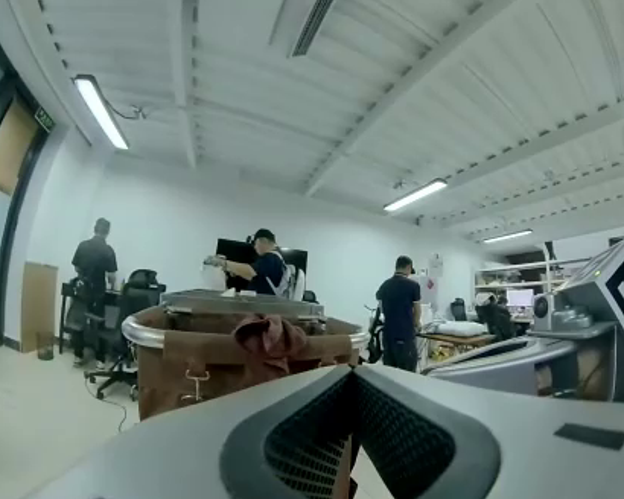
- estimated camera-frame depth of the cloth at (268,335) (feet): 1.0
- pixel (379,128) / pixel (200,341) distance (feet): 8.9
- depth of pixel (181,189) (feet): 10.4
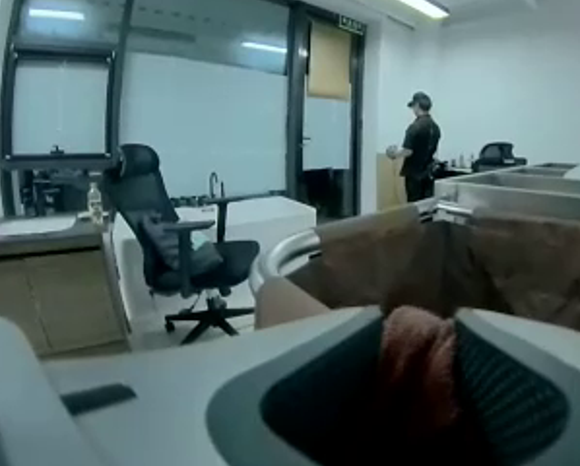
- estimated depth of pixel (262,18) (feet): 8.6
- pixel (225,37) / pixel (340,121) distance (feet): 5.1
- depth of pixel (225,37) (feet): 8.4
